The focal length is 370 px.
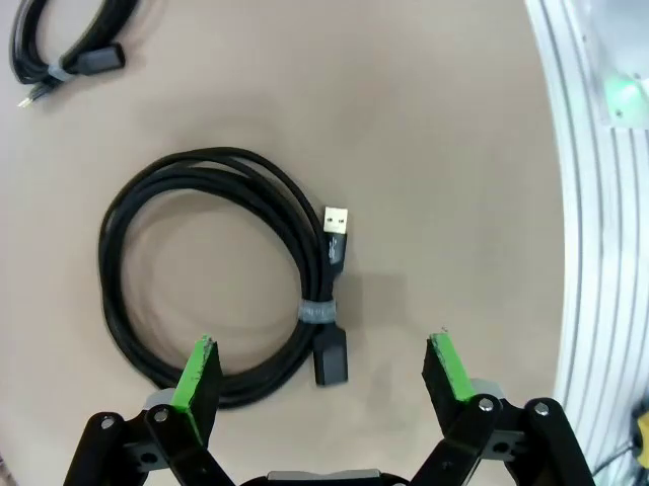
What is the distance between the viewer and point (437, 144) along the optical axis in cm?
18.3

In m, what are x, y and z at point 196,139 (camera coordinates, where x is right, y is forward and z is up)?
(-0.072, 0.195, 0.064)

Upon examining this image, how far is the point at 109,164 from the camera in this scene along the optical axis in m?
0.203

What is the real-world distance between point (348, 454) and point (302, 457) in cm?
3.1

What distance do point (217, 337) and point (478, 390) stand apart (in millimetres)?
156

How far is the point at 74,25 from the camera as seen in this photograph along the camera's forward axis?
0.191 metres

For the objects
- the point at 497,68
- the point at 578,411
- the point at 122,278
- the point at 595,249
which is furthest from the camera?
the point at 578,411

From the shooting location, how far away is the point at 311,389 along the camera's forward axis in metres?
0.211

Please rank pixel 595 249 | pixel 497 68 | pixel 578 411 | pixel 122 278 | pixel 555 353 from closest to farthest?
pixel 497 68 < pixel 555 353 < pixel 122 278 < pixel 595 249 < pixel 578 411

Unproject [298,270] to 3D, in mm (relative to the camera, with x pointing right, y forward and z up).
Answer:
(-13, 200, -11)

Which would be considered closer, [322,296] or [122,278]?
[322,296]

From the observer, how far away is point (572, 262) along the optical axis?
1.058 ft

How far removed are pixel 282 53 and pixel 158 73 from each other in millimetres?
79

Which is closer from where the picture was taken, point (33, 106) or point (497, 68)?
point (497, 68)

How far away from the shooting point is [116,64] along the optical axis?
18.6cm

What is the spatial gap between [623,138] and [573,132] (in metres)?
0.074

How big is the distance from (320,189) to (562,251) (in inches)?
5.70

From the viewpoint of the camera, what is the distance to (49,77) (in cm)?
18.2

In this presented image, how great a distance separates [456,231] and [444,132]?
54 mm

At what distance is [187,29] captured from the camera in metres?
0.186

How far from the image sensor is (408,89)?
180 mm

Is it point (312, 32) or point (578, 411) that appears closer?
point (312, 32)

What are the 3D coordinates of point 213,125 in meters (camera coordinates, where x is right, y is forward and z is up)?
(-0.062, 0.193, 0.071)
